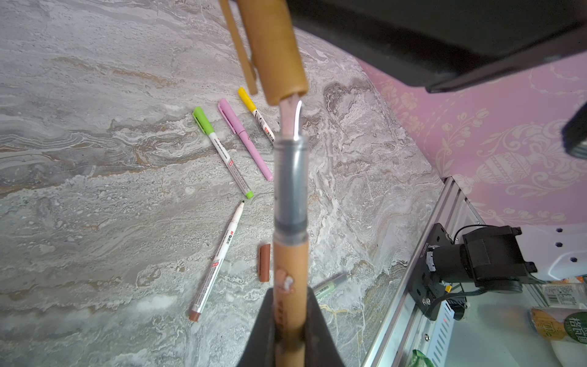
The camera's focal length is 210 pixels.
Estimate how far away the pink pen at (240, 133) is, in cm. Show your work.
Real size ≈ 13.6 cm
Edges: (220, 101), (270, 180)
Size in the image = sqrt((270 - 220)^2 + (180 - 101)^2) = 93 px
Depth = focal length * real size / size in the image = 210 * 13.6 / 93 = 30.7 cm
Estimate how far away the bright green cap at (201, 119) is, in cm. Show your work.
Real size ≈ 4.0 cm
Edges: (195, 108), (210, 134)
Size in the image = sqrt((210 - 195)^2 + (134 - 108)^2) = 30 px
Depth = focal length * real size / size in the image = 210 * 4.0 / 30 = 28.0 cm
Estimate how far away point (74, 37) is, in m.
0.257
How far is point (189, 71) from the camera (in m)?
0.318
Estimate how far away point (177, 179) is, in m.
0.253
